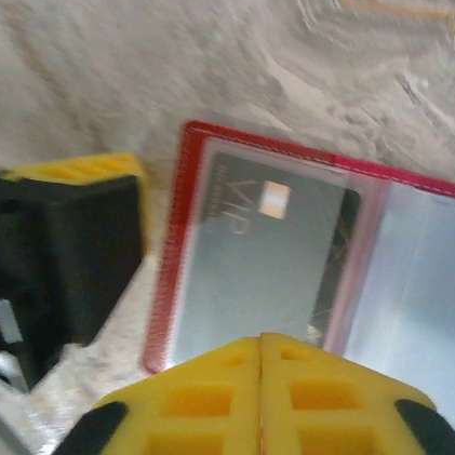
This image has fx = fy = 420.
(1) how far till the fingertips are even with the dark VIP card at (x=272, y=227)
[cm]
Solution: 6.0
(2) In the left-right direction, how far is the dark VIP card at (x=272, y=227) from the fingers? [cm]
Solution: 0.5 to the right
